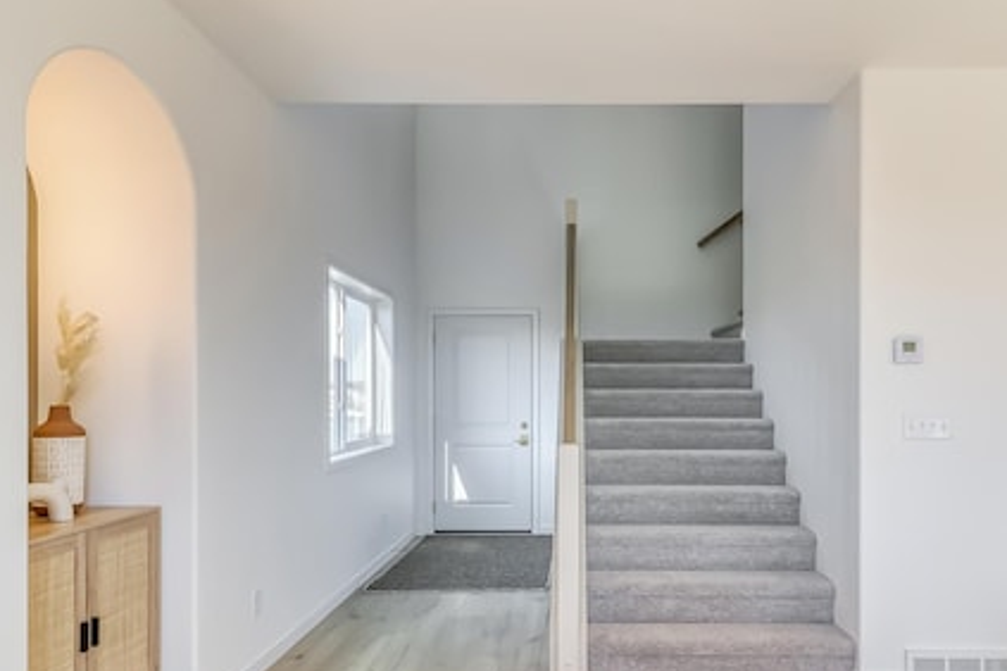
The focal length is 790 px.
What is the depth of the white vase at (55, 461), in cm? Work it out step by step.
Edge pixels: (55, 404), (78, 507)
Physical size ≈ 34.9 cm
Size in pixels = √((78 − 55)² + (507 − 404)²) = 106 px
Distance = focal length × physical size ÷ size in pixels = 790 × 34.9 ÷ 106 = 260.1 cm
